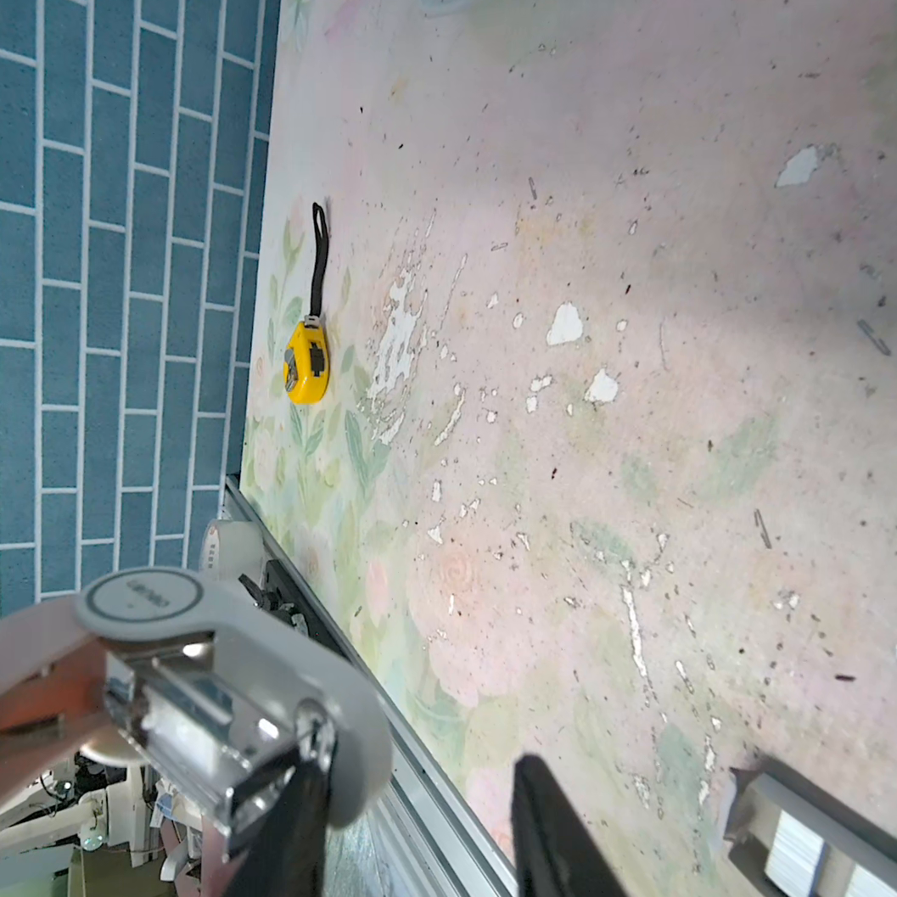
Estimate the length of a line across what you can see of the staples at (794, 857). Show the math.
Actual span ≈ 2.2 cm
Opposite edges: (785, 893), (804, 825)
Span in pixels = √((804 - 785)² + (893 - 825)²) = 71 px
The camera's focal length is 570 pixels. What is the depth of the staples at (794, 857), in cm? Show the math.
Depth = focal length × actual span / span in pixels = 570 × 2.2 / 71 = 17.7 cm
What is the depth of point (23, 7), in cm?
53.2
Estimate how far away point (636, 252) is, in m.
0.229
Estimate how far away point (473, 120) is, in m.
0.318
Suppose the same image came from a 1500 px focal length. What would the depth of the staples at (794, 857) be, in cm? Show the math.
Depth = focal length × actual span / span in pixels = 1500 × 2.2 / 71 = 46.5 cm
